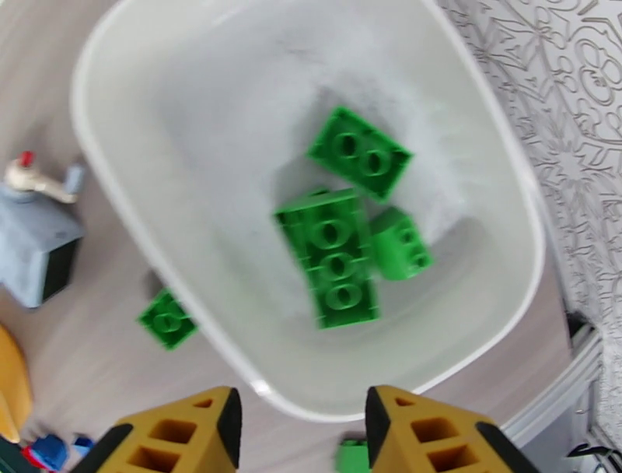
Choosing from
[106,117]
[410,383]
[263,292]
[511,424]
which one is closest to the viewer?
[106,117]

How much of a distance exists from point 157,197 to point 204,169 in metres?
0.039

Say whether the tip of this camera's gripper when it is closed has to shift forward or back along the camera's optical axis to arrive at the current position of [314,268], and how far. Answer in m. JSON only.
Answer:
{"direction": "forward", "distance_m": 0.062}

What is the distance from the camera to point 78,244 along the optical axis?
18.9 cm

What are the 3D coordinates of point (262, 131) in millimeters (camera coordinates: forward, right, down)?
(175, -25, -61)

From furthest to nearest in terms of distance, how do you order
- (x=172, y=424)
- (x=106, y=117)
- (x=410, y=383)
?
1. (x=410, y=383)
2. (x=106, y=117)
3. (x=172, y=424)

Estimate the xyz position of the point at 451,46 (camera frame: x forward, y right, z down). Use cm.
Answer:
(10.3, 5.8, -7.8)

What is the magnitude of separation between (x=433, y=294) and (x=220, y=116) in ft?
0.538

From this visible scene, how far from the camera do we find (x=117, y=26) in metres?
0.103

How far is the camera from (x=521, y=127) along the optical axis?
0.220 metres

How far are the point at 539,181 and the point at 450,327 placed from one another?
0.620 ft

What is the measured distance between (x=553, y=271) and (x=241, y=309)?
0.237 meters

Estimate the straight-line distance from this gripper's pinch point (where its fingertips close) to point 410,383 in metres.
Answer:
0.081

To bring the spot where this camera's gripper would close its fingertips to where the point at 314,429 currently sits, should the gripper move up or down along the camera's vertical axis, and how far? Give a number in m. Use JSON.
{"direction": "down", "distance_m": 0.106}

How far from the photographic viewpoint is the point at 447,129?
154 millimetres

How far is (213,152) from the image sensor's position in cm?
17.5

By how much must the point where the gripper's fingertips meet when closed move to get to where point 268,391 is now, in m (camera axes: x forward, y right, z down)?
(0.055, -0.021, 0.024)

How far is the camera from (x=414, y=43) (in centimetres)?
12.9

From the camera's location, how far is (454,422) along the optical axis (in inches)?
2.46

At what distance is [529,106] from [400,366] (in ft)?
0.704

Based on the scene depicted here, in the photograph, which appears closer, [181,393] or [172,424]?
[172,424]

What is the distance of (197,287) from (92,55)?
0.404ft

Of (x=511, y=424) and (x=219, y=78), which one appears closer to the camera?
(x=219, y=78)

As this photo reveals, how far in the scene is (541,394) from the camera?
245 mm

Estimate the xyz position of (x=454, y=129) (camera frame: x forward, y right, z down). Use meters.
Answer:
(0.147, 0.074, -0.057)

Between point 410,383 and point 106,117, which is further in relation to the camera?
point 410,383

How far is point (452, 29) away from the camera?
0.099m
